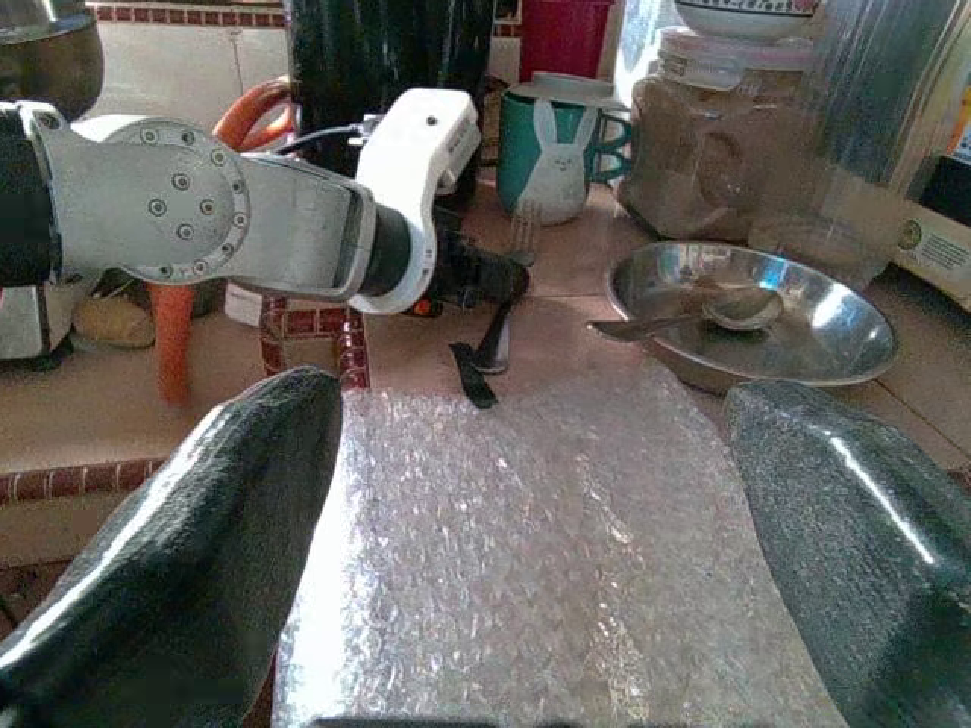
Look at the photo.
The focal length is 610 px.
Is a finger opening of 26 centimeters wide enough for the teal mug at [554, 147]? yes
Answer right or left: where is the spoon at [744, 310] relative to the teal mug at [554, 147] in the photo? right
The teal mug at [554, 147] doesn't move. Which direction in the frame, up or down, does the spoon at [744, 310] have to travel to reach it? up
